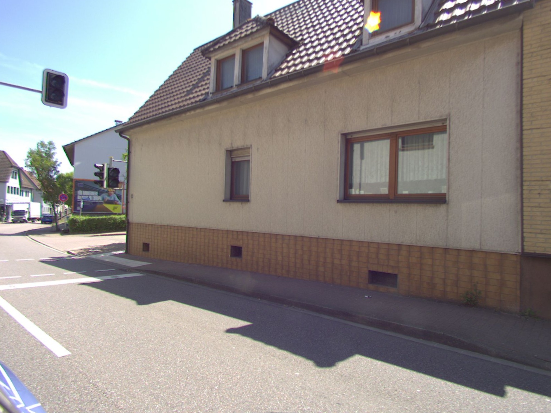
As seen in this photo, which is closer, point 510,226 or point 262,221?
point 510,226

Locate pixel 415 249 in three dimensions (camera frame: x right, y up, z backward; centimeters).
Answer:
(247, -74, -604)

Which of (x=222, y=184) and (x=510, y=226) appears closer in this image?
(x=510, y=226)

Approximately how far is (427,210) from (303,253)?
2.83 m

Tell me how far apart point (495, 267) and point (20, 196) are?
263ft

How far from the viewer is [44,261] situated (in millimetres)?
11114

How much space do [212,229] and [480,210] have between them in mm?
6714

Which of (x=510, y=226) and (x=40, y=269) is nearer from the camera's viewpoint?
(x=510, y=226)

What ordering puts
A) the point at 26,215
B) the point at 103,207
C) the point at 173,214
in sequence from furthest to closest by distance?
the point at 26,215, the point at 103,207, the point at 173,214

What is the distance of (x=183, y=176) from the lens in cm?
1073

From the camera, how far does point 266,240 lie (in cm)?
841

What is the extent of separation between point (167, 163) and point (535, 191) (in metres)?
9.83

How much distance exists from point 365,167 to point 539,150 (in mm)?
3093

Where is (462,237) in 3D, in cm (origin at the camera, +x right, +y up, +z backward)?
(301, -48, -552)

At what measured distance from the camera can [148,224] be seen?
479 inches

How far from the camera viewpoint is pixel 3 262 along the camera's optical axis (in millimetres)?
10724

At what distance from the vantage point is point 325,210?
730 cm

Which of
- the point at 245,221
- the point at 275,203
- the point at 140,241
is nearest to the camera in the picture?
the point at 275,203

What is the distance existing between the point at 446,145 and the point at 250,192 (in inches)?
188

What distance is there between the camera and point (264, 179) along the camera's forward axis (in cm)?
848

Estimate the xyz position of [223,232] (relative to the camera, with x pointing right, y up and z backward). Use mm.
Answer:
(-1437, -699, -9510)

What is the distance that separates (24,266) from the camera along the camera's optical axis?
386 inches

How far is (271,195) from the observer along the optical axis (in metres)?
8.32
